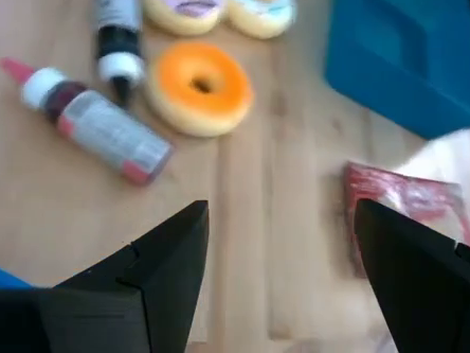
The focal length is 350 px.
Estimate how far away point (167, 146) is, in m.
0.225
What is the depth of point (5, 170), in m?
0.207
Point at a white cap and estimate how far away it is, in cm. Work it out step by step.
Position in the image: (46, 77)
Edge pixels: (26, 103), (56, 69)
Size in pixels = √((56 − 26)² + (103 − 69)²) = 45 px
Real size ≈ 2.8 cm
Distance from the camera = focal length × real size ÷ size in pixels = 350 × 2.8 ÷ 45 = 21.8 cm
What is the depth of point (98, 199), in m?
0.224
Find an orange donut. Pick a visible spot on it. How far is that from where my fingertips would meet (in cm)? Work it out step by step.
Where the fingertips would meet: pixel (290, 218), depth ≈ 10.9 cm
Orange donut: pixel (201, 94), depth ≈ 26.0 cm
Ahead = object depth − fingertip depth = 26.0 − 10.9 = 15.1 cm
Right of the fingertips ≈ -5.3 cm
Down from the fingertips ≈ -6.7 cm
Total distance = √(ahead² + right² + down²) = √(15.1² + (-5.3)² + (-6.7)²) = 17.3 cm
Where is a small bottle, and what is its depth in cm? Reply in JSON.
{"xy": [93, 123], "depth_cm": 21.1}
